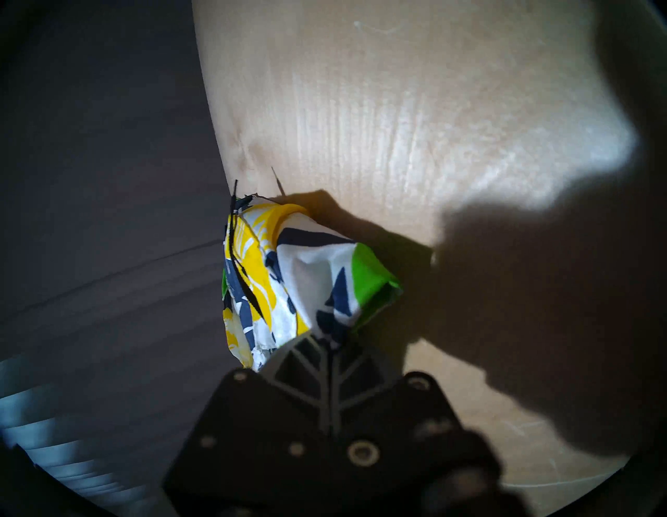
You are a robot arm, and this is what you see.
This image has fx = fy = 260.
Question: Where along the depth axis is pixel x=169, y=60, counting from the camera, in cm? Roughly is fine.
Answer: 61 cm

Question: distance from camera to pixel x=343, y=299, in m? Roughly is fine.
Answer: 0.09 m

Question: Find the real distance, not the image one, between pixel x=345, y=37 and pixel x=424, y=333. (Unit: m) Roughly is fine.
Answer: 0.12 m

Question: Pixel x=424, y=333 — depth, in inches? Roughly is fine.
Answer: 4 in

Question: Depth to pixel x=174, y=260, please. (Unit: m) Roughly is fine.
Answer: 0.88 m

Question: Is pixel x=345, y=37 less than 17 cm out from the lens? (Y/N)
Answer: Y

